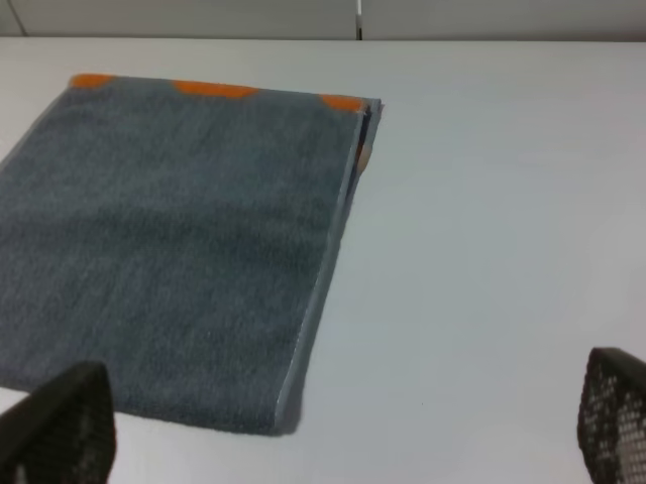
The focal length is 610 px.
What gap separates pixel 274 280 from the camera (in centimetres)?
45.8

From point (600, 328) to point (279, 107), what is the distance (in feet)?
1.120

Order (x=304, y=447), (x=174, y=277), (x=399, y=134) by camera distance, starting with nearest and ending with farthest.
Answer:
(x=304, y=447) → (x=174, y=277) → (x=399, y=134)

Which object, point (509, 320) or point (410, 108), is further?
point (410, 108)

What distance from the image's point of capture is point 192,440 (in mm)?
389

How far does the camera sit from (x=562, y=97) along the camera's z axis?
1.905ft

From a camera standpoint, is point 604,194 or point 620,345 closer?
point 620,345

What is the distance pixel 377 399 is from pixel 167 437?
0.443ft

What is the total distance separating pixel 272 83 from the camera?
2.029 feet

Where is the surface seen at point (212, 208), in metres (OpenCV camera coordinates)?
(-0.093, -0.028, 0.504)

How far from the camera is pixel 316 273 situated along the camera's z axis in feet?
1.515

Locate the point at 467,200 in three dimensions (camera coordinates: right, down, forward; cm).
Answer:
(11.7, -3.5, 50.5)

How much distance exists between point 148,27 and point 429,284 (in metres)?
0.438

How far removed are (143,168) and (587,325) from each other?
37.9 cm

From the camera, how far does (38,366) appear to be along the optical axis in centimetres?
42.3

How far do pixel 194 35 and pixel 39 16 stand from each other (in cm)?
17.0

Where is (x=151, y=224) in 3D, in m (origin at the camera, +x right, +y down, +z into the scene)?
(-0.140, -0.015, 0.496)

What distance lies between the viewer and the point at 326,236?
0.484 meters

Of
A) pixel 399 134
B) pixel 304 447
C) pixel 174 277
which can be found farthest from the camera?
pixel 399 134

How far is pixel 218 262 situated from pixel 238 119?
17.1cm

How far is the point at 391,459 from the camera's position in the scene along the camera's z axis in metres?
0.373

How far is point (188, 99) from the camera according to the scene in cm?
60.4

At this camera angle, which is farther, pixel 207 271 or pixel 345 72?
pixel 345 72
